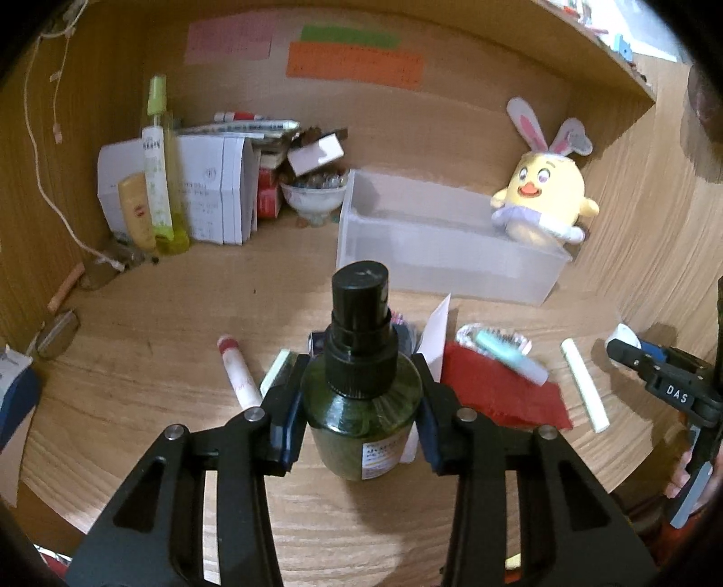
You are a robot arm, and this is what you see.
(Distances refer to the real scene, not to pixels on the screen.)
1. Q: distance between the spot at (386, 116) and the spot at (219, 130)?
25.8 centimeters
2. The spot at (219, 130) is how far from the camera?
25.0 centimeters
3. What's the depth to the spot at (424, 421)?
8.4 centimeters
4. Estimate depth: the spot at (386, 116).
37.8 centimeters
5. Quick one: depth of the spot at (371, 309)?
6.9 centimeters
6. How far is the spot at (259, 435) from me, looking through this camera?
7.0 centimeters
